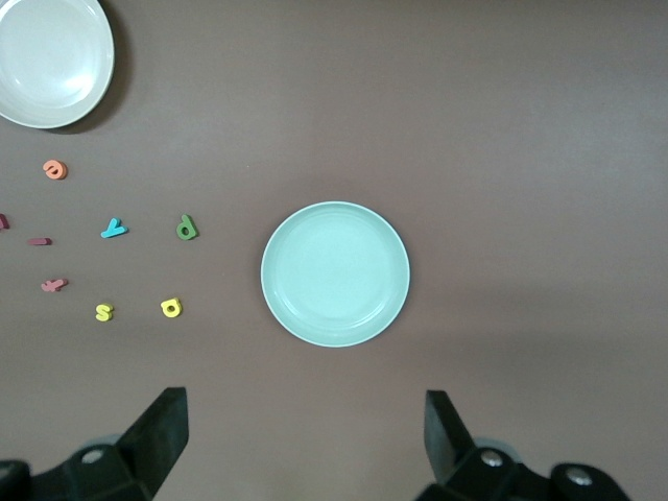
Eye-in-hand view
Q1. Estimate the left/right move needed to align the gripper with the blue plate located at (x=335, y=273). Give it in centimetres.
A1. right: 1.3 cm

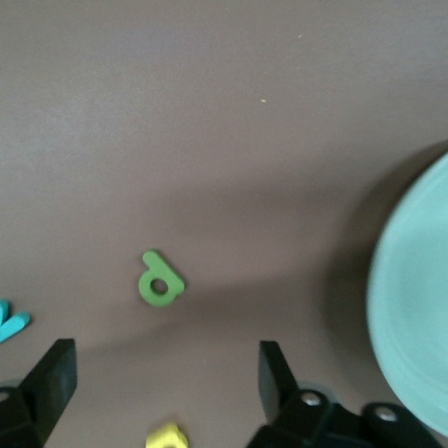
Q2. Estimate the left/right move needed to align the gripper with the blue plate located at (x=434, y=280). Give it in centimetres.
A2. right: 15.6 cm

